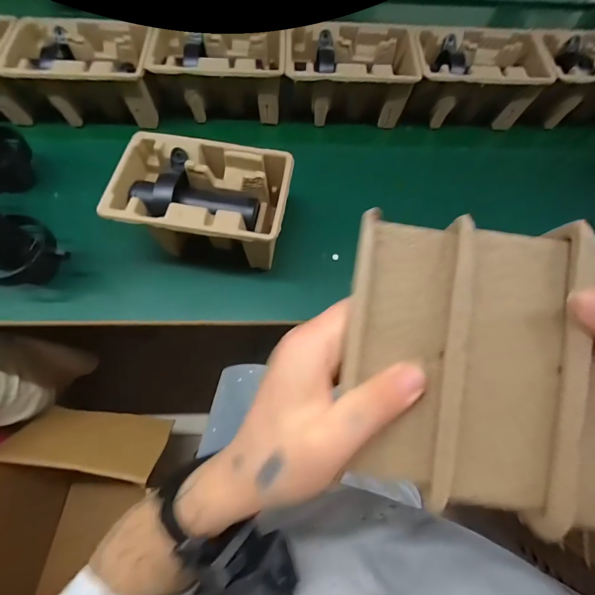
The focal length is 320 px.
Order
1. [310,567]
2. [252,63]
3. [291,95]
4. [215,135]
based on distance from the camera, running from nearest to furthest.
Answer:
[310,567] < [252,63] < [291,95] < [215,135]

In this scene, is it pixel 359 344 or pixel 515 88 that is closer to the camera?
pixel 359 344

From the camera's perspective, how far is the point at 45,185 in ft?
1.767

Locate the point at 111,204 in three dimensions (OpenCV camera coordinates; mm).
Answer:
(-234, -116, 408)

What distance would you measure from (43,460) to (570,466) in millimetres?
907

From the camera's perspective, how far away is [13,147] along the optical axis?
1.615 ft

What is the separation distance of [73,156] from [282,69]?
1.337ft

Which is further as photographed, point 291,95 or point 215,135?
point 215,135

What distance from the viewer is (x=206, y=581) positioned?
18.8 cm

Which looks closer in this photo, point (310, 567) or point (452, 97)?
point (310, 567)

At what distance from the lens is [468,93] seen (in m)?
0.552

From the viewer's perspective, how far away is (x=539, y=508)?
0.143 meters

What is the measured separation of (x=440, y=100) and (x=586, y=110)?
25.7 centimetres

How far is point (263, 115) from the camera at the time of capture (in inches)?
23.74

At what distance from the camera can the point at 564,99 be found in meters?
0.542

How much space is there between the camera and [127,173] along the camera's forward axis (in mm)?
431

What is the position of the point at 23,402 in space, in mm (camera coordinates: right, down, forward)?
(-609, 234, 720)

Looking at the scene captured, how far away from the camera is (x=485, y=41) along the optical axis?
0.559 meters

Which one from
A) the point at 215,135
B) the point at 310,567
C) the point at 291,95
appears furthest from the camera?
the point at 215,135

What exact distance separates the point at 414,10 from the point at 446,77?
1.079m

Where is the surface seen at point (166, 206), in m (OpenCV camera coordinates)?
(-0.167, -0.116, 0.414)

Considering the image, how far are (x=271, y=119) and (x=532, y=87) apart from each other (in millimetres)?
445

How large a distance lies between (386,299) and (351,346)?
3.0cm
